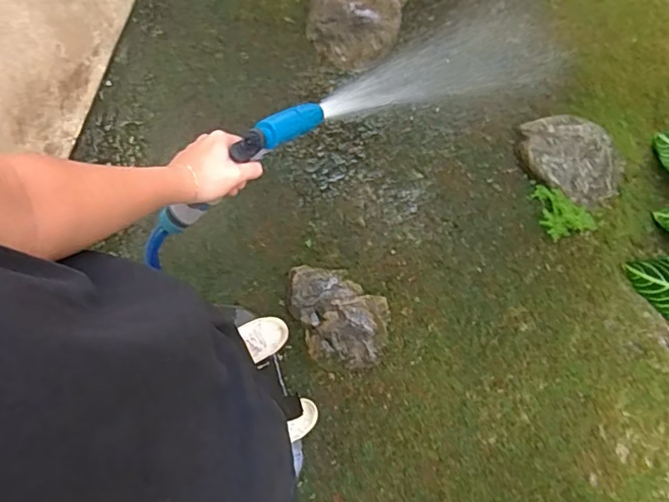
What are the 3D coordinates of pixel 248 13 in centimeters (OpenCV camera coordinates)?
(-21.5, -59.2, 133.4)

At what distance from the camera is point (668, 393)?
985 mm

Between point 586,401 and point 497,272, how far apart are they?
308 millimetres

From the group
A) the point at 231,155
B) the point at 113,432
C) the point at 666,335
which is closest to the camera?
the point at 113,432

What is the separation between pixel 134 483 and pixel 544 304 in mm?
1027

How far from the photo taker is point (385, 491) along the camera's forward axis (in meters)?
1.130

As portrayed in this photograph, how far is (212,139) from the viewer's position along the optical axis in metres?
0.555

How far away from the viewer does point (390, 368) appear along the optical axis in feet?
3.779

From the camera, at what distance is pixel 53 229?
1.127ft

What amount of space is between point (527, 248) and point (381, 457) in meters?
0.547

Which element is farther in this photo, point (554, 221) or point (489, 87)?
point (489, 87)

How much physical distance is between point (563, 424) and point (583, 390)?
2.91 inches

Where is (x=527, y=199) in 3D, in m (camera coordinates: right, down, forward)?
(0.433, -0.115, 1.202)

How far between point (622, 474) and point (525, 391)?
210 millimetres

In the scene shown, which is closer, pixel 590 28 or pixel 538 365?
pixel 538 365

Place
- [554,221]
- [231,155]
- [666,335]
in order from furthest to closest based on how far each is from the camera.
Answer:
[554,221] > [666,335] > [231,155]

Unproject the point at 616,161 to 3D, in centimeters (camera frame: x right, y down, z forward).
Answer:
(62.9, -20.0, 119.6)

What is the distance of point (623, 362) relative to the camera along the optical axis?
102.1 centimetres

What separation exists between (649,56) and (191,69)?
107.5 cm

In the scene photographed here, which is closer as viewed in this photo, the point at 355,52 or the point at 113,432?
the point at 113,432

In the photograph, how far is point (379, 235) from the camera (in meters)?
1.233

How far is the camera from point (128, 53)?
1.342 metres

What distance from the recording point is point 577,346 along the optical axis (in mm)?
1054
